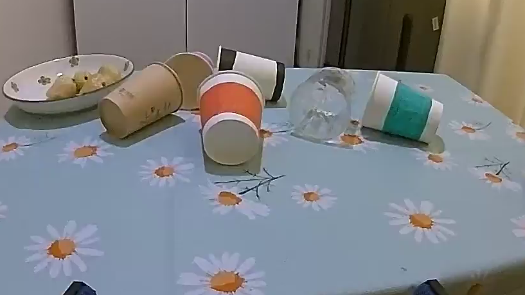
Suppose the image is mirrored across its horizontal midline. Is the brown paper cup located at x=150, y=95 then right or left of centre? left
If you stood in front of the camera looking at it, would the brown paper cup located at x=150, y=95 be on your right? yes
